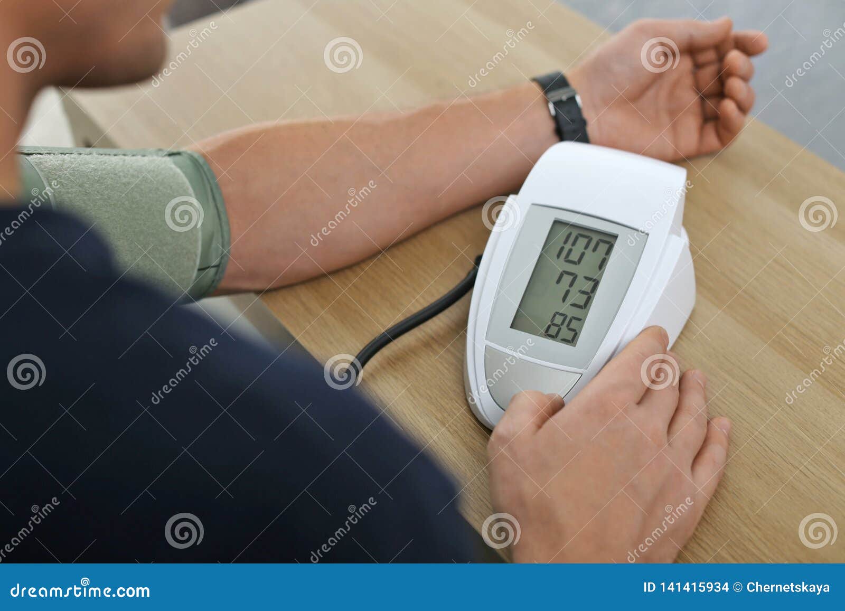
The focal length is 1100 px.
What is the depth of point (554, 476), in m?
0.552
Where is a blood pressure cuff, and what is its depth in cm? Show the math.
Pixel: (140, 209)
Opposite edges: (20, 149), (226, 253)
Apparent size = √((226 − 20)² + (253 − 149)²) = 231 px
Real size ≈ 12.8 cm
Distance = focal length × real size ÷ apparent size = 1100 × 12.8 ÷ 231 = 61.0 cm
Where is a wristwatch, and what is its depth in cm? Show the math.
Pixel: (564, 106)
Opposite edges: (548, 74), (580, 141)
Apparent size = √((580 − 548)² + (141 − 74)²) = 74 px
Real size ≈ 4.8 cm
Distance = focal length × real size ÷ apparent size = 1100 × 4.8 ÷ 74 = 71.4 cm
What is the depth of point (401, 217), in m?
0.683
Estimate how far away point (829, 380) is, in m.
0.595
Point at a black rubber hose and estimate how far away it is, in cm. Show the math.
Pixel: (415, 320)
Opposite edges: (349, 367), (479, 263)
Apparent size = √((479 − 349)² + (367 − 263)²) = 166 px
Real size ≈ 9.5 cm
Distance = focal length × real size ÷ apparent size = 1100 × 9.5 ÷ 166 = 63.0 cm
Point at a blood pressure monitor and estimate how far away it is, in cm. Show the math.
Pixel: (575, 274)
Opposite edges: (474, 411), (659, 162)
Apparent size = √((659 − 474)² + (411 − 162)²) = 310 px
Real size ≈ 16.9 cm
Distance = focal length × real size ÷ apparent size = 1100 × 16.9 ÷ 310 = 60.0 cm
